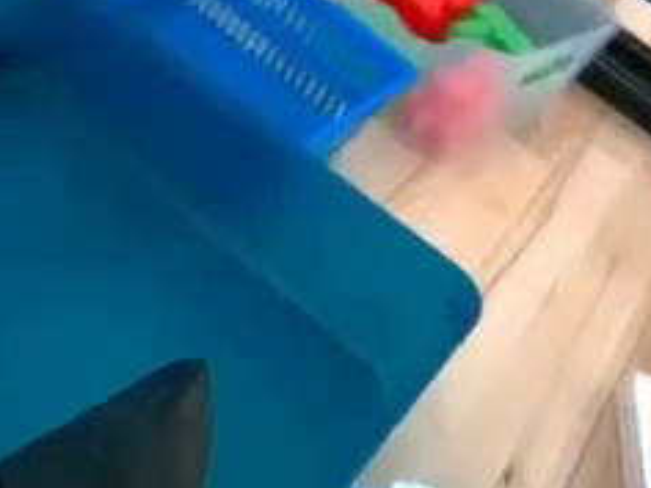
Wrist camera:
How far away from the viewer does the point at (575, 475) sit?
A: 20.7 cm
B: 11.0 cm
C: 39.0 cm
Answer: C
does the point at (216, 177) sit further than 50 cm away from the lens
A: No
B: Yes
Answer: A
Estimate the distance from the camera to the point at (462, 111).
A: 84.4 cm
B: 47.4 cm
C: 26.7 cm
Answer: B
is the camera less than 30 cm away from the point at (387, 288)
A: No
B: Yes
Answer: A
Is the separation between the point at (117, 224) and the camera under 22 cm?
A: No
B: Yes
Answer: A
